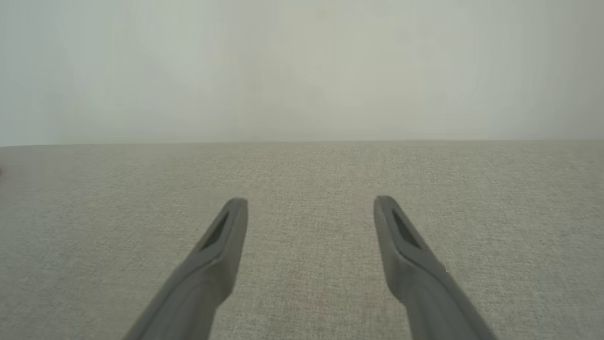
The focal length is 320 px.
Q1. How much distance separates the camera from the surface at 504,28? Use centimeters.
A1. It's roughly 41.0 cm from the lens.

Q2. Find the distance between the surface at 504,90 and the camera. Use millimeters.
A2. Maybe 446 mm.

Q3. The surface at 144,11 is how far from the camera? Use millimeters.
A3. I'd say 499 mm.

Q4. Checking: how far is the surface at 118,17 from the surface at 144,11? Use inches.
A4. It comes to 1.9 in.

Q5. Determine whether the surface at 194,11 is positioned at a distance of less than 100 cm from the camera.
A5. yes

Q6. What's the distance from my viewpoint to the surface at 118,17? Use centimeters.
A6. Close to 51.1 cm.

